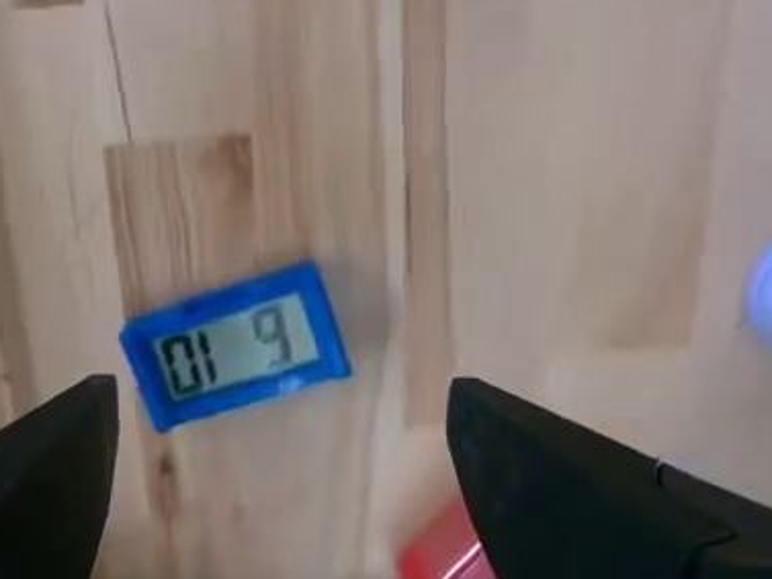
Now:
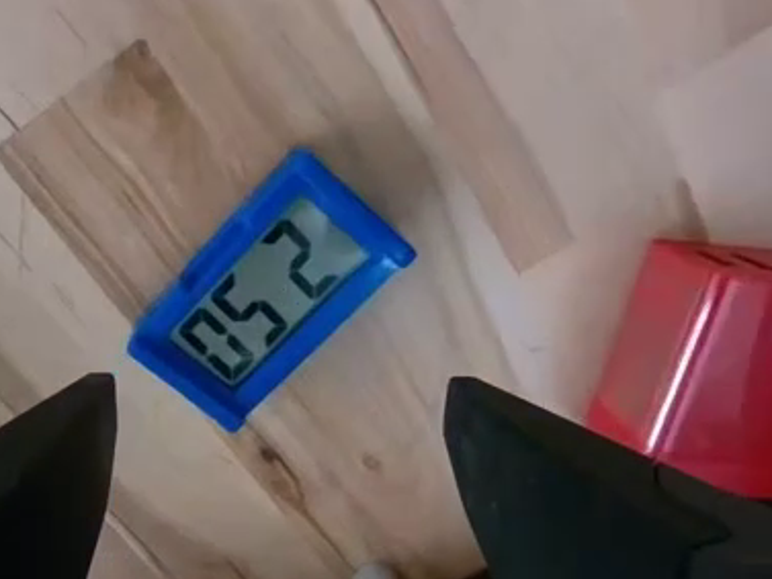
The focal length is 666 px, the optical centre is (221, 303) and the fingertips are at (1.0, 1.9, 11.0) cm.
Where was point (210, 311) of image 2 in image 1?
[191, 339]
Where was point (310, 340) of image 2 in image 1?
[245, 397]
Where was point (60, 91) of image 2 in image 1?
[175, 135]
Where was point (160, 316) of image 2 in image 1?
[154, 323]
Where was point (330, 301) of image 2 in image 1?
[275, 377]
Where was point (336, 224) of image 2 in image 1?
[310, 326]
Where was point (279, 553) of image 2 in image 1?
[129, 548]
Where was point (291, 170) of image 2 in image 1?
[298, 274]
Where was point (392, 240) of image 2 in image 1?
[339, 357]
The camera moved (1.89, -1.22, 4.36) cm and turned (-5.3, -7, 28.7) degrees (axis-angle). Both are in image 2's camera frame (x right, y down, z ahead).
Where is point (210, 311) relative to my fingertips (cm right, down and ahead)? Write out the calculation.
In image 1: (191, 339)
Lens distortion: small
Without the rotation = (191, 339) rotated by (5.3, 7, -28.7) degrees = (275, 270)
Disparity in x = 275 − 210 = 65 px
Pixels from centre = 275 − 221 = 54 px
Depth = (focal length × move right − pixels from centre × move ahead) ÷ disparity = (666 × 1.89 − 54 × 4.36) ÷ 65 = (1258.74 − 235.44) ÷ 65 = 1023.3 ÷ 65 = 15.7 cm
Right of the camera = (x − centre x) × depth ÷ focal length = (210 − 221) × 15.7 ÷ 666 = -0.3 cm
Down from the camera = (y − centre y) × depth ÷ focal length = (311 − 303) × 15.7 ÷ 666 = 0.2 cm
Offset = (right, down, depth) − fingertips = (-0.3, 0.2, 15.7) − (1.0, 1.9, 11.0) = (-1.3, -1.7, 4.7) cm
Between the fingers? no
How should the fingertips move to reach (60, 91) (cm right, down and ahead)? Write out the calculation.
In image 1: (175, 135)
Lens distortion: small
Without the rotation = (175, 135) rotated by (5.3, 7, -28.7) degrees = (161, 96)
Disparity in x = 161 − 60 = 101 px
Pixels from centre = 161 − 221 = -60 px
Depth = (focal length × move right − pixels from centre × move ahead) ÷ disparity = (666 × 1.89 − (-60) × 4.36) ÷ 101 = (1258.74 − (-261.6)) ÷ 101 = 1520.34 ÷ 101 = 15.1 cm
Right of the camera = (x − centre x) × depth ÷ focal length = (60 − 221) × 15.1 ÷ 666 = -3.7 cm
Down from the camera = (y − centre y) × depth ÷ focal length = (91 − 303) × 15.1 ÷ 666 = -4.8 cm
Offset = (right, down, depth) − fingertips = (-3.7, -4.8, 15.1) − (1.0, 1.9, 11.0) = (-4.7, -6.7, 4.1) cm
Between the fingers? no
